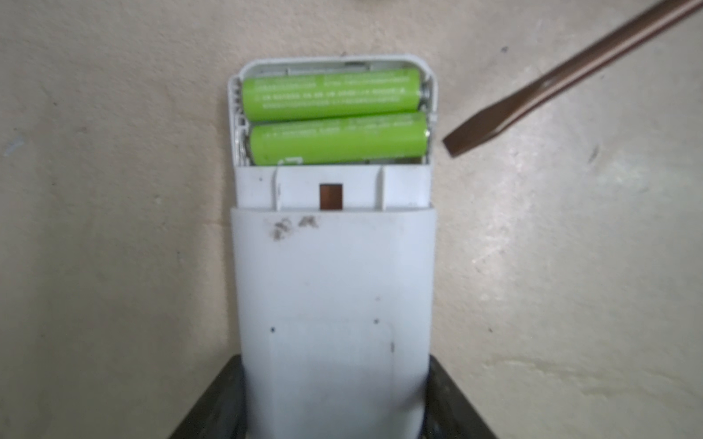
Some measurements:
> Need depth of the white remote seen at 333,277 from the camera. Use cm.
Roughly 7.4 cm.
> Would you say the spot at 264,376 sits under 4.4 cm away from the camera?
No.
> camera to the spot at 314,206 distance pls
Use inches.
Roughly 2.9 in.
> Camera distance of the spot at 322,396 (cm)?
Roughly 8.1 cm.
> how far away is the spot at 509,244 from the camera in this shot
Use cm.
Roughly 9.2 cm.
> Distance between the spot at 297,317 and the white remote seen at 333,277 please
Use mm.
Roughly 14 mm.
